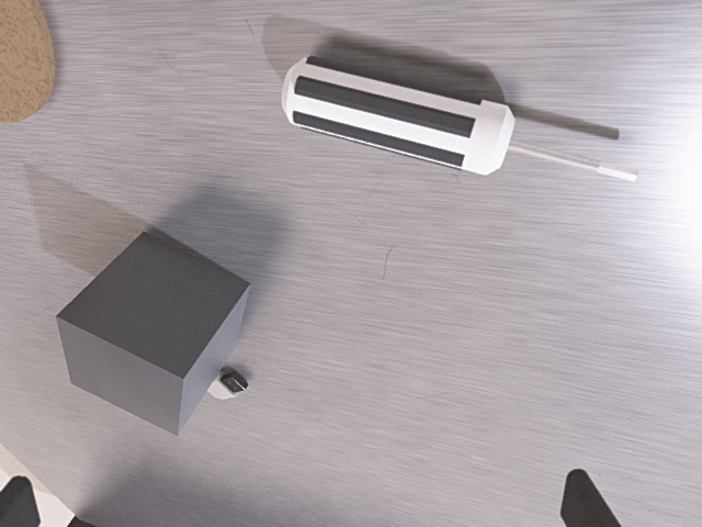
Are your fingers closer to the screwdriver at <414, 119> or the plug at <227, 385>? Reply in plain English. The screwdriver.
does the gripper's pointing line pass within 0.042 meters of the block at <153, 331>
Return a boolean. False
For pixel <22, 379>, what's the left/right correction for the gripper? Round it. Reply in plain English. Something like 0.26 meters left.
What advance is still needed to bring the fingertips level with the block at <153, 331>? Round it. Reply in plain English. Roughly 0.12 meters.
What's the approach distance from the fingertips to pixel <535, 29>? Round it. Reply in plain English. Something like 0.07 meters.
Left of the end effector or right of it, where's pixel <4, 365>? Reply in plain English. Easy: left.
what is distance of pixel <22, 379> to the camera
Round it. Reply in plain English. 0.42 meters, roughly.
